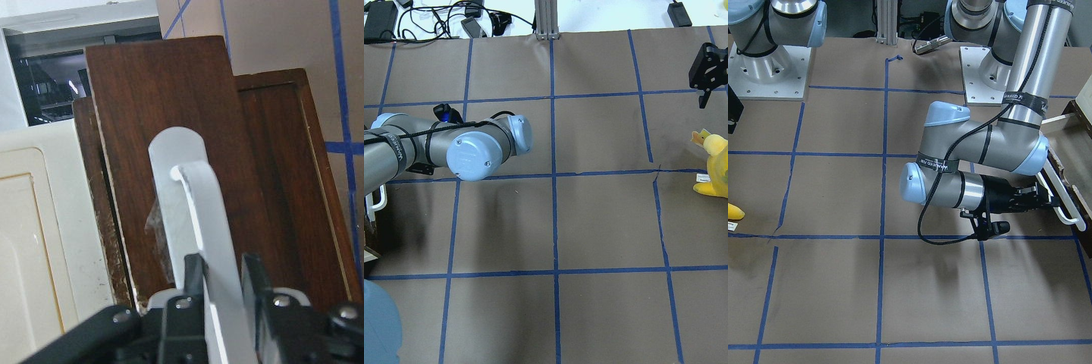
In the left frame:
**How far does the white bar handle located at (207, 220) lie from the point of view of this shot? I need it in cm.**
It's 14.9 cm away.

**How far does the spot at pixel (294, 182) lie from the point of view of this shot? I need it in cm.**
It's 29.7 cm away.

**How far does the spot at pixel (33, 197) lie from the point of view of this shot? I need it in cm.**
It's 27.8 cm away.

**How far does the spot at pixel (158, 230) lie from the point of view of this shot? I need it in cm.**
It's 19.5 cm away.

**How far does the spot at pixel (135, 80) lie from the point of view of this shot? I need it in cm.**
It's 20.7 cm away.

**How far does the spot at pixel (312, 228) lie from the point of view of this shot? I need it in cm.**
It's 29.6 cm away.

